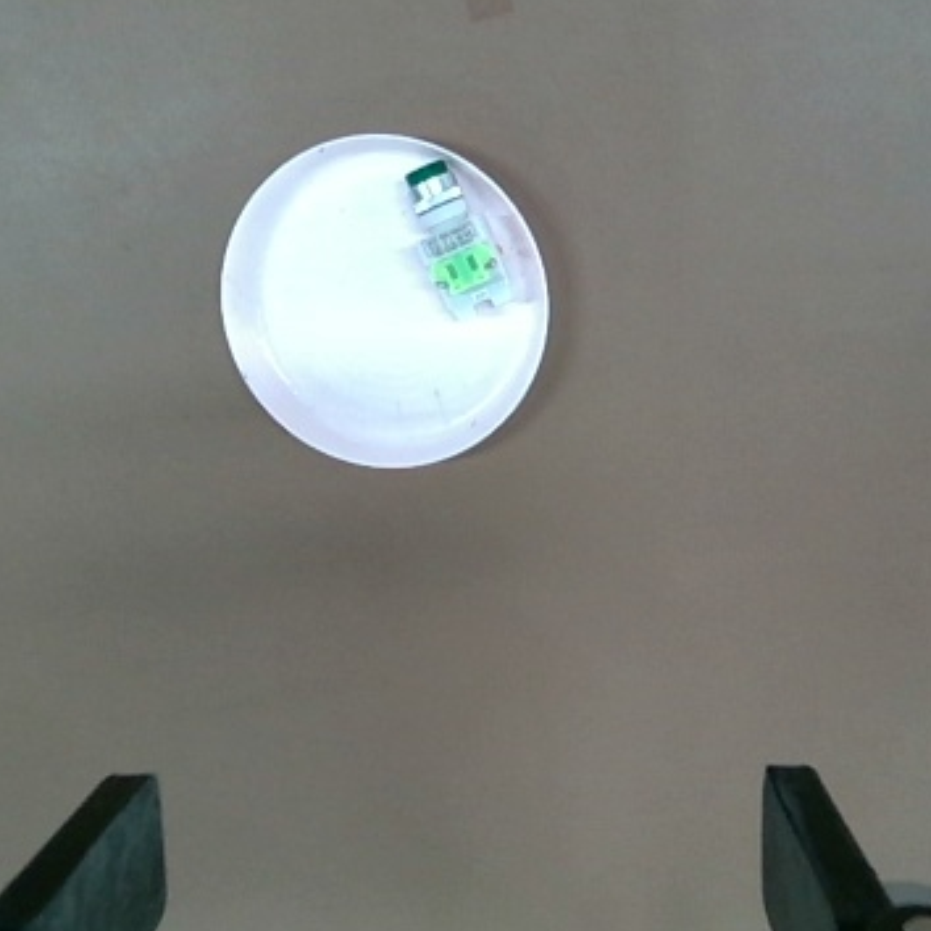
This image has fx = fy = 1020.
Determine the physical width of the plate. About 7.3 inches, judging by the image.
Tell me the distance from the camera to the plate. Approximately 23.0 inches.
